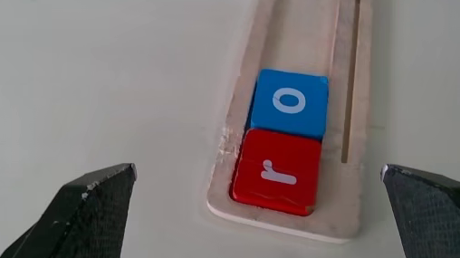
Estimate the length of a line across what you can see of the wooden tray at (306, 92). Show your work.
True size ~ 5.8 cm
Endpoints: (238, 79), (368, 105)
Size in the image = sqrt((368 - 238)**2 + (105 - 79)**2) = 133 px
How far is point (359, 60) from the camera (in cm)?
16.8
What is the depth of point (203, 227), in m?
0.133
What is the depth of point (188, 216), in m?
0.135
